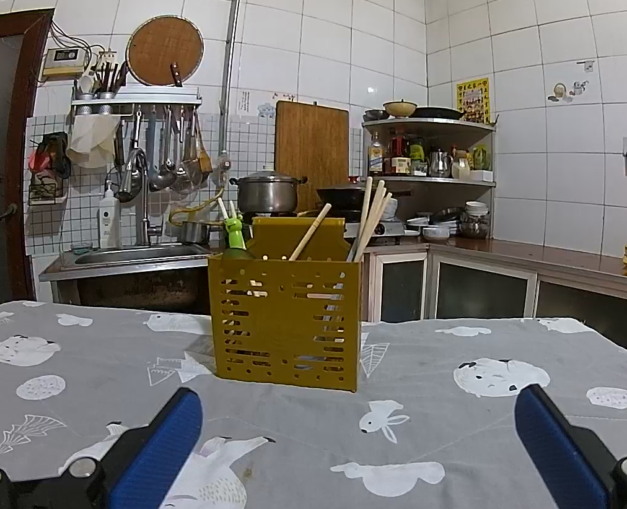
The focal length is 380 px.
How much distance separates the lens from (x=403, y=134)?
205.4 cm

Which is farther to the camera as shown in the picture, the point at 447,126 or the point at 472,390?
the point at 447,126

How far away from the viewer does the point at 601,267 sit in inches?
41.05

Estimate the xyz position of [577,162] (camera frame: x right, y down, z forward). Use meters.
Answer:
(1.254, -0.469, 1.482)

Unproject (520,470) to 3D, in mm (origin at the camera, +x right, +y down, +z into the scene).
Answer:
(146, 156, 213)

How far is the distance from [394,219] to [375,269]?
2.106 ft

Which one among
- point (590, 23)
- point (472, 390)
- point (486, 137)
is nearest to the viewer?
point (472, 390)

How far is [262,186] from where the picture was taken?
57.47 inches

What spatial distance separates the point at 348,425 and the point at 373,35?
233.8 centimetres

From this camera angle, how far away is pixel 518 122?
1755mm

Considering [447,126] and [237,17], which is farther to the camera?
[447,126]

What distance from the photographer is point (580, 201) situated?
1.491 metres

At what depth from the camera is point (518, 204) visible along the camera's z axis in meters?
1.812

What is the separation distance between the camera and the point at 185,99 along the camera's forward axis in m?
1.536

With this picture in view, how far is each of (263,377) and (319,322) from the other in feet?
0.286

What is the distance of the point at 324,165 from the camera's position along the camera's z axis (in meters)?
1.987

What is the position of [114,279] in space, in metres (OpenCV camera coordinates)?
(-0.644, 0.072, 1.114)

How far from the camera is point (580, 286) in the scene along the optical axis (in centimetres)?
103.4

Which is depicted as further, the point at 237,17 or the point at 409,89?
the point at 409,89

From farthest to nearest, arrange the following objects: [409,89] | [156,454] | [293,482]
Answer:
[409,89], [293,482], [156,454]

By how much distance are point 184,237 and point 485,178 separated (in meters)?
1.552

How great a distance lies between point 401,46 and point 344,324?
2.368 m

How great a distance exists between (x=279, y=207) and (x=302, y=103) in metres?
0.724
